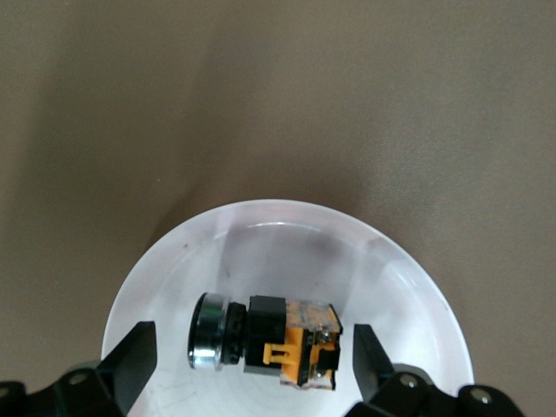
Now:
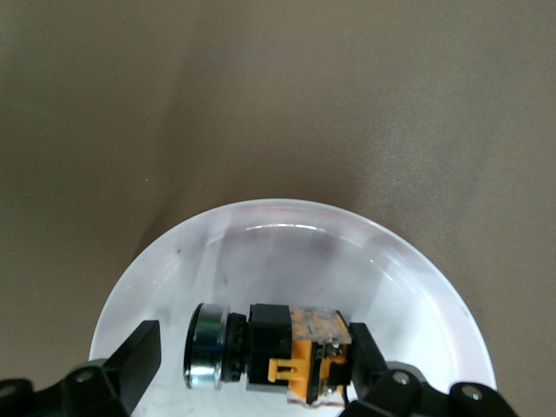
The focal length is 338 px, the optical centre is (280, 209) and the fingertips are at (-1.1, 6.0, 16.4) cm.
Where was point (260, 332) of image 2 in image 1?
[257, 319]
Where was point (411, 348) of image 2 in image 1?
[397, 340]
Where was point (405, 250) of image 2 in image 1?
[393, 250]
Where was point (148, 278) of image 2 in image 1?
[158, 270]
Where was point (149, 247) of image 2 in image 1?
[159, 241]
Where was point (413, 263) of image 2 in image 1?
[402, 263]
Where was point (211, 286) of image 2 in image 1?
[215, 277]
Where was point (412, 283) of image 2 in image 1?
[399, 281]
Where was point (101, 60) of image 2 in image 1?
[125, 68]
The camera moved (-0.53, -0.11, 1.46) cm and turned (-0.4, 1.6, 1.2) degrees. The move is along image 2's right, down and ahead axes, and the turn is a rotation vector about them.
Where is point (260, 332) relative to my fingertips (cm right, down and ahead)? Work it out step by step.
Match in image 1: (257, 319)
Lens distortion: small
Corrected for the turn = (257, 319) rotated by (0.4, -1.6, -1.2) degrees = (250, 317)
Shift in y = 317 − 332 = -15 px
Pixels from centre = 317 − 209 = 108 px
Depth = (focal length × move down − pixels from centre × move ahead) ÷ shift = (338 × (-0.11) − 108 × 1.46) ÷ (-15) = (-37.18 − 157.68) ÷ (-15) = -194.86 ÷ (-15) = 13.0 cm
Right of the camera = (x − centre x) × depth ÷ focal length = (260 − 280) × 13.0 ÷ 338 = -0.8 cm
Down from the camera = (y − centre y) × depth ÷ focal length = (332 − 209) × 13.0 ÷ 338 = 4.7 cm
From the fingertips = (right, down, depth) − fingertips = (-0.8, 4.7, 13.0) − (-1.1, 6.0, 16.4) = (0.3, -1.3, -3.4) cm
Between the fingers? maybe
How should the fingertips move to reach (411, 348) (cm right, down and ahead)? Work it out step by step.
Match in image 1: (397, 340)
Lens distortion: small
Corrected for the turn = (397, 340) rotated by (0.4, -1.6, -1.2) degrees = (389, 334)
Shift in x = 389 − 411 = -22 px
Pixels from centre = 389 − 280 = 109 px
Depth = (focal length × move right − pixels from centre × move ahead) ÷ shift = (338 × (-0.53) − 109 × 1.46) ÷ (-22) = (-179.14 − 159.14) ÷ (-22) = -338.28 ÷ (-22) = 15.4 cm
Right of the camera = (x − centre x) × depth ÷ focal length = (411 − 280) × 15.4 ÷ 338 = 6.0 cm
Down from the camera = (y − centre y) × depth ÷ focal length = (348 − 209) × 15.4 ÷ 338 = 6.3 cm
From the fingertips = (right, down, depth) − fingertips = (6.0, 6.3, 15.4) − (-1.1, 6.0, 16.4) = (7.1, 0.3, -1.0) cm
Between the fingers? no
